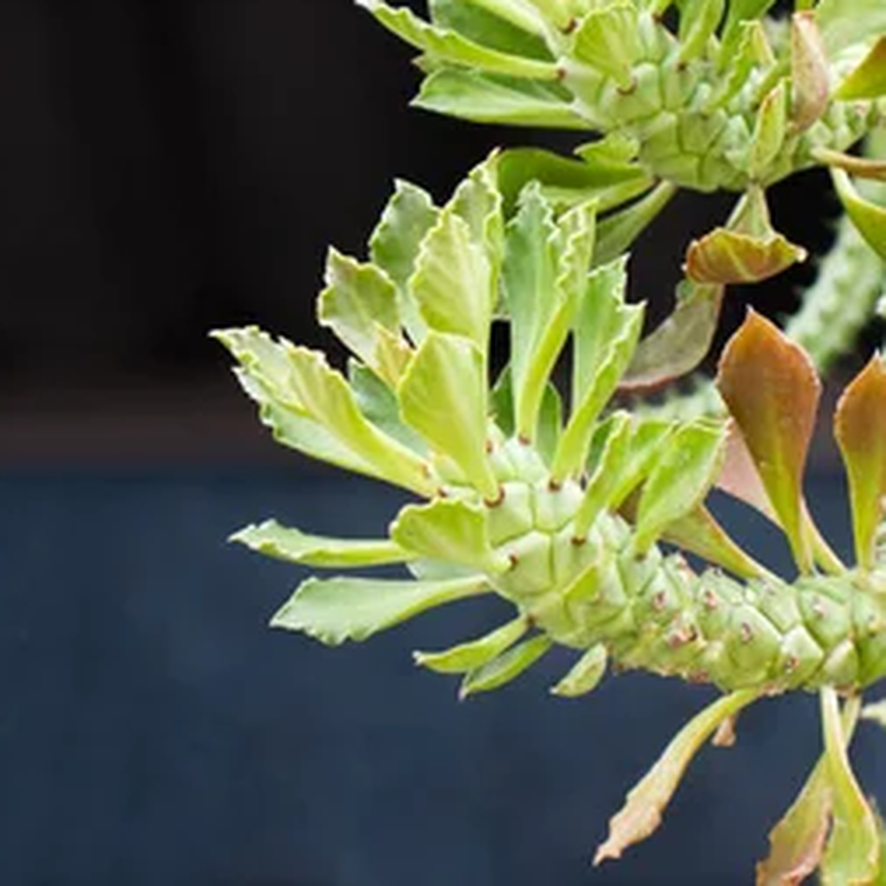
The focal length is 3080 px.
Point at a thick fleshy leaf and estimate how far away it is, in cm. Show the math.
Location: (772, 414)
Opposite edges: (754, 313), (803, 565)
Size in pixels = √((803 - 754)² + (565 - 313)²) = 257 px
Physical size ≈ 3.3 cm
Distance = focal length · physical size / size in pixels = 3080 · 3.3 / 257 = 39.5 cm
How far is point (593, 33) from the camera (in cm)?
38.0
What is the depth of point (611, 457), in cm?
35.9
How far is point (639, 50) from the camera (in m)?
0.389
